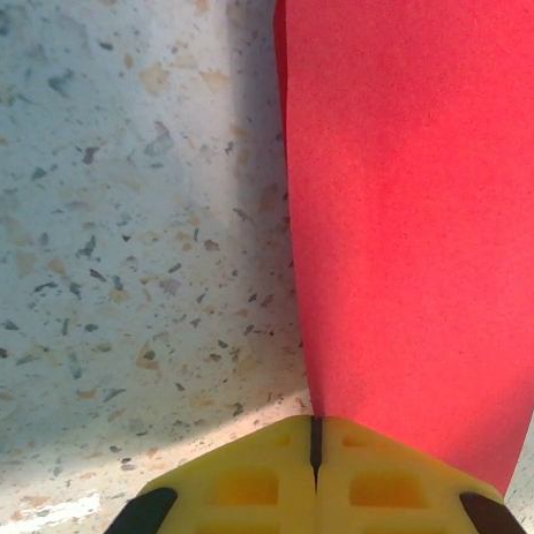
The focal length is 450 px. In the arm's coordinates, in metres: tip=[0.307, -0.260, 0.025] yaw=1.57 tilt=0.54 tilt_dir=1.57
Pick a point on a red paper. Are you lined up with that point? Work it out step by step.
Red paper: at (445, 120)
Where the gripper would land: (285, 399)
Error right in the image ≈ 0.037 m
Error up in the image ≈ 0.060 m
Image right, in the arm's axes = (cos(yaw), sin(yaw)) = (cos(1.57), sin(1.57)) = (0.001, 1.000)
Image up, in the arm's axes = (-sin(yaw), cos(yaw)) = (-1.000, 0.001)
Move = error right × image right + error up × image up = 0.037 × (0.001, 1.000) + 0.060 × (-1.000, 0.001) = (-0.060, 0.037) m
New position = tip + move = (0.307, -0.260) + (-0.060, 0.037) = (0.247, -0.223) m
Length of the move = √((-0.060)² + 0.037²) = 0.070 m
Lined up (within 0.02 m)? 0.070 ≥ 0.02, so no
